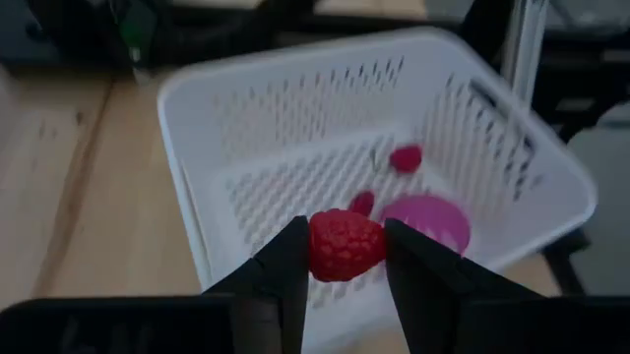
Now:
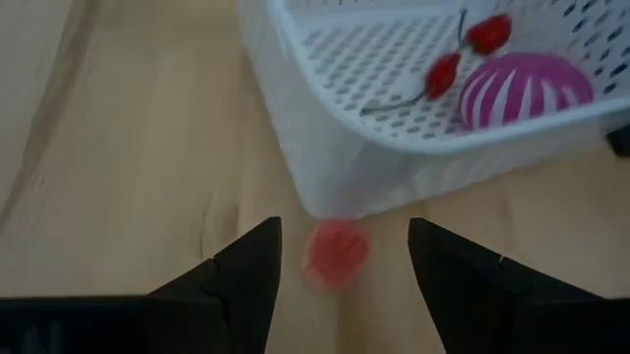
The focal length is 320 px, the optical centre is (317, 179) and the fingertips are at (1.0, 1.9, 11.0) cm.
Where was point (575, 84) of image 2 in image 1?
[453, 229]
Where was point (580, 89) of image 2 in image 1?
[457, 235]
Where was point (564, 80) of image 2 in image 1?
[443, 226]
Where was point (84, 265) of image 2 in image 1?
out of view
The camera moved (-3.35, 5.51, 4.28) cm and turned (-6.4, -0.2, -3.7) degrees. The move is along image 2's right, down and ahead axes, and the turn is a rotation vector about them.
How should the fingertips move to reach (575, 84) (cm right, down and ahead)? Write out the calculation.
Match in image 1: (453, 229)
Lens distortion: small
With the camera's turn undone = (453, 229) rotated by (6.4, 0.2, 3.7) degrees = (450, 202)
Shift in x = 450 − 575 = -125 px
Pixels from centre = 450 − 317 = 133 px
Depth = (focal length × move right − pixels from centre × move ahead) ÷ shift = (320 × (-3.35) − 133 × 4.28) ÷ (-125) = (-1072 − 569.24) ÷ (-125) = -1641.24 ÷ (-125) = 13.1 cm
Right of the camera ≈ 10.7 cm
Down from the camera ≈ -4.0 cm
From the fingertips = (right, down, depth) − fingertips = (10.7, -4.0, 13.1) − (1.0, 1.9, 11.0) = (9.7, -5.9, 2.1) cm
If I closed now, would that point be between the fingertips? no
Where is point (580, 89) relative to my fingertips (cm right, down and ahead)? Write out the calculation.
Match in image 1: (457, 235)
Lens distortion: small
With the camera's turn undone = (457, 235) rotated by (6.4, 0.2, 3.7) degrees = (454, 208)
Shift in x = 454 − 580 = -126 px
Pixels from centre = 454 − 317 = 137 px
Depth = (focal length × move right − pixels from centre × move ahead) ÷ shift = (320 × (-3.35) − 137 × 4.28) ÷ (-126) = (-1072 − 586.36) ÷ (-126) = -1658.36 ÷ (-126) = 13.2 cm
Right of the camera ≈ 11.0 cm
Down from the camera ≈ -3.8 cm
From the fingertips = (right, down, depth) − fingertips = (11.0, -3.8, 13.2) − (1.0, 1.9, 11.0) = (10.0, -5.7, 2.2) cm
If I closed now, would that point be between the fingertips? no
